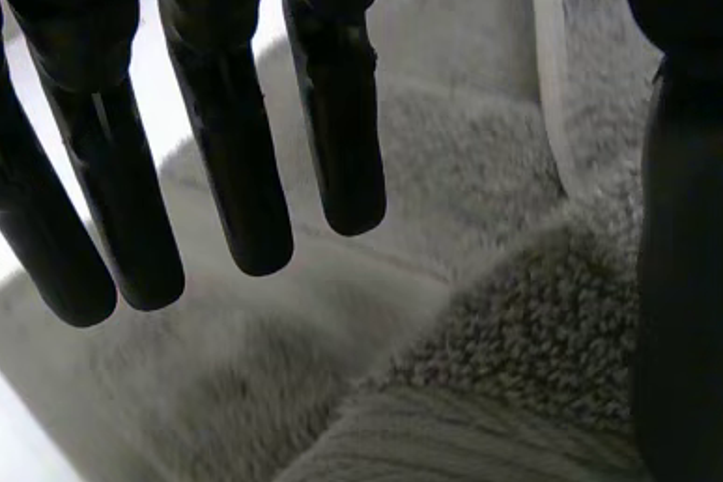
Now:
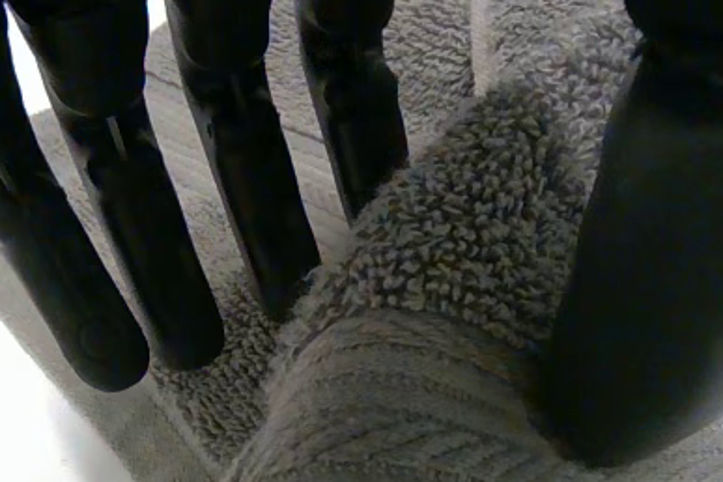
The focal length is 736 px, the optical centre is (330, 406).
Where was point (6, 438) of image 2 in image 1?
out of view
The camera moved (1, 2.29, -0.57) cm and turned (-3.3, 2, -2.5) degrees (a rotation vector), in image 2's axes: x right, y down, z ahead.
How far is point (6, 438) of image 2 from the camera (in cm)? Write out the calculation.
In image 1: out of view, so can't triangulate
Estimated depth ≈ 27.1 cm
